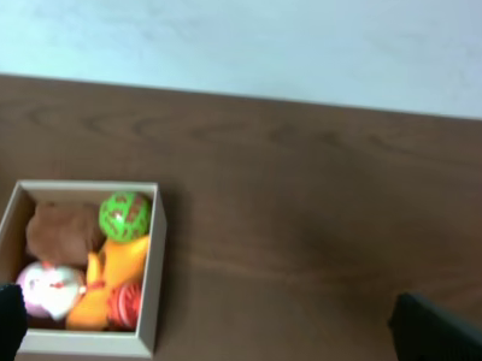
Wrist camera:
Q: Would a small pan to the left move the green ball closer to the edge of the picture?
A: no
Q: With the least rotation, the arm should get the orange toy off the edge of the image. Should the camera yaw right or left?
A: right
